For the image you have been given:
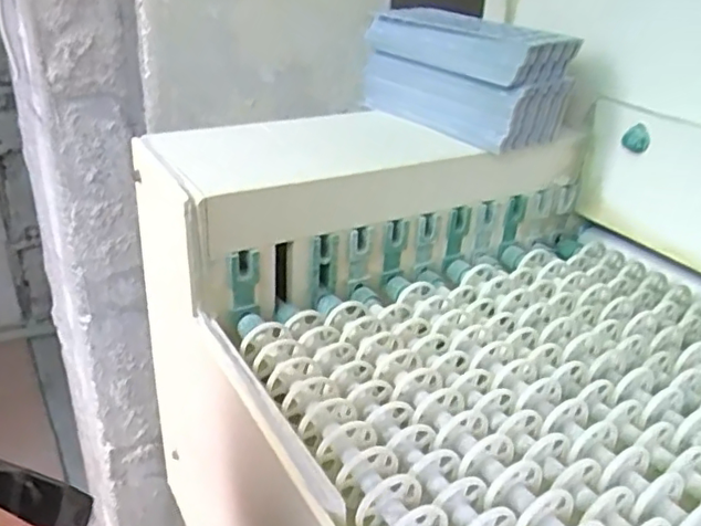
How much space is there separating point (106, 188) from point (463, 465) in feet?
1.977

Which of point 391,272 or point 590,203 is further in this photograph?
point 590,203

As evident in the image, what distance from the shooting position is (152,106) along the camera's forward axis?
2.608 ft

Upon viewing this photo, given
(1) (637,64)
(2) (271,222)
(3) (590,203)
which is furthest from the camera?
(1) (637,64)

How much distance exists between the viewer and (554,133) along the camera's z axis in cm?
59.9

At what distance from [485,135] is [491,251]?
0.391 ft

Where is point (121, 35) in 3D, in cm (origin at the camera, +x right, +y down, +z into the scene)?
(-26.5, -26.3, 75.2)

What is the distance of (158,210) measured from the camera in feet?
1.838

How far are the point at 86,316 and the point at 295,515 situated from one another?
613 mm

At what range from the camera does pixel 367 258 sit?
1.813ft

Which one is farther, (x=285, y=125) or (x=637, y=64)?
(x=637, y=64)

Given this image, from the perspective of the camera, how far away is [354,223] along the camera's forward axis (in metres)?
0.531

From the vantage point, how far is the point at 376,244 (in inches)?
21.76

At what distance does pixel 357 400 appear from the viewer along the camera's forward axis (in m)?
0.430

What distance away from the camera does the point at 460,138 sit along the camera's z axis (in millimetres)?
599

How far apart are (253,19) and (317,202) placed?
0.449m

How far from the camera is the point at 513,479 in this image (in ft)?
1.229

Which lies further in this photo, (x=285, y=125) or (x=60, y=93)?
(x=60, y=93)

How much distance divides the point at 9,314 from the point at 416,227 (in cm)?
183.0

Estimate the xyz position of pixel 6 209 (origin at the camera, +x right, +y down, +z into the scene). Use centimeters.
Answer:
(-101.7, -15.8, 192.3)

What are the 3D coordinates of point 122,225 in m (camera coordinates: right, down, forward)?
(-0.295, -0.048, 0.843)

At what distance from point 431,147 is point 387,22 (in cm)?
13.8

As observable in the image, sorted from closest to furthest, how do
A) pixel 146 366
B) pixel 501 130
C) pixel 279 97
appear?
pixel 501 130 → pixel 279 97 → pixel 146 366
